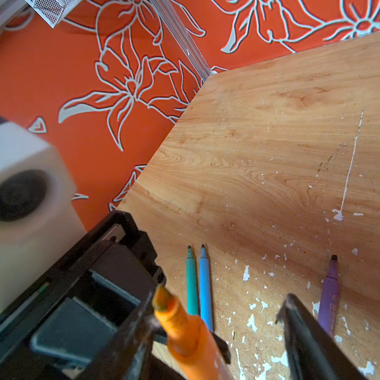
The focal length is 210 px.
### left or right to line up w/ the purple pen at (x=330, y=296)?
right

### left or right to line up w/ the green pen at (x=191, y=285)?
left

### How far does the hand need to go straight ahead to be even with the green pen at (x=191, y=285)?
roughly 16.1 centimetres

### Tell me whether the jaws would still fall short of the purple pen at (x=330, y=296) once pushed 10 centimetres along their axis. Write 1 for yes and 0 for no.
0

